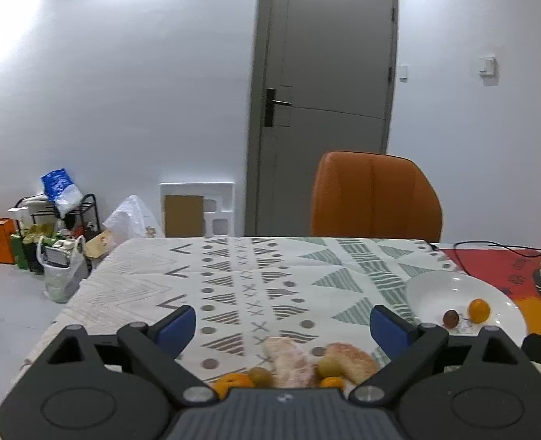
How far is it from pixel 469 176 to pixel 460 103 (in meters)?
0.342

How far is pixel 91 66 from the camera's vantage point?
4.474 ft

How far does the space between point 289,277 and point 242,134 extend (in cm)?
134.2

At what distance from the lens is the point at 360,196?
33.53 inches

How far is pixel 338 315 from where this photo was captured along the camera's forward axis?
370 mm

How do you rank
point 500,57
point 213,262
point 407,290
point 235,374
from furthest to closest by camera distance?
point 500,57, point 213,262, point 407,290, point 235,374

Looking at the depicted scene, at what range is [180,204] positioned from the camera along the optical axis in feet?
5.517

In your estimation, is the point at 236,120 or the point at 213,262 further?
the point at 236,120

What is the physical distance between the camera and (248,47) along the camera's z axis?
57.71 inches

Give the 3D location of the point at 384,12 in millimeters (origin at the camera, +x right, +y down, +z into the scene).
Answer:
(708, -1359, 1429)

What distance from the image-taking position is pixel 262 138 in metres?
1.663

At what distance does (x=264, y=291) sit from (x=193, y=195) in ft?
4.493

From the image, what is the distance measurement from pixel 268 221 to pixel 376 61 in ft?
4.089

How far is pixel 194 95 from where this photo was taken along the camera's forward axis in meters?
1.534

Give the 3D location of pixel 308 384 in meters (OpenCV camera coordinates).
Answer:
(0.035, 0.158, 0.247)

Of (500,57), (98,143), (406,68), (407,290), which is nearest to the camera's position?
(407,290)

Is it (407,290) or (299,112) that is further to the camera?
(299,112)

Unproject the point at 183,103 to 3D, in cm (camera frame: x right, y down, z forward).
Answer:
(-50.6, -67.8, 154.1)

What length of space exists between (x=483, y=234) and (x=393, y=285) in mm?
823

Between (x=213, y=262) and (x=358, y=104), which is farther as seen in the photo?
(x=358, y=104)

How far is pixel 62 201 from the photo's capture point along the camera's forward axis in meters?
1.421

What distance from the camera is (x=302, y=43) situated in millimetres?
1481

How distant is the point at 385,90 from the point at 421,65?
13.56 inches
